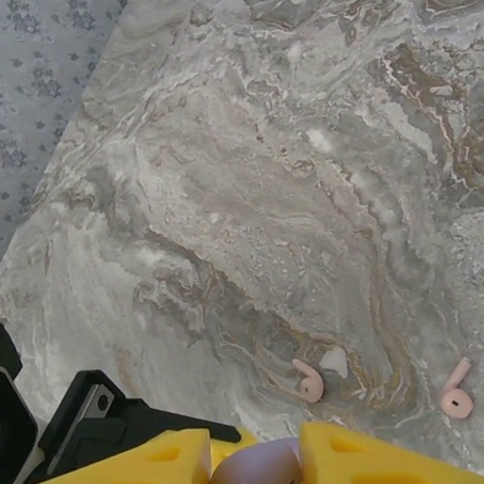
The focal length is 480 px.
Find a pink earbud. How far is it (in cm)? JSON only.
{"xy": [457, 405], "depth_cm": 26.1}
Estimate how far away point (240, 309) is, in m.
0.38
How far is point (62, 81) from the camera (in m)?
0.71
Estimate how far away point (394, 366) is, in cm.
29.4
